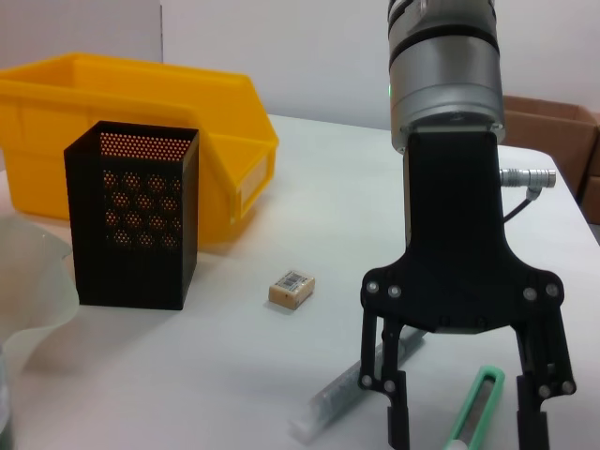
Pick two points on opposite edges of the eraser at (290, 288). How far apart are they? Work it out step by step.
Real size: about 2.4 cm
Edge pixels: (280, 278), (304, 301)
Size in the image = sqrt((304 - 280)^2 + (301 - 278)^2) = 33 px
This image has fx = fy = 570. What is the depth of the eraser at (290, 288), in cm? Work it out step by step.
Distance from the camera = focal length * real size / size in the image = 570 * 2.4 / 33 = 41.5 cm
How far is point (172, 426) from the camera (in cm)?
30.1
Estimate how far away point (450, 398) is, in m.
0.336
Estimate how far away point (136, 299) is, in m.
0.390
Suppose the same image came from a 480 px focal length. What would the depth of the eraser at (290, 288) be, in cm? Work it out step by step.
Distance from the camera = focal length * real size / size in the image = 480 * 2.4 / 33 = 34.9 cm
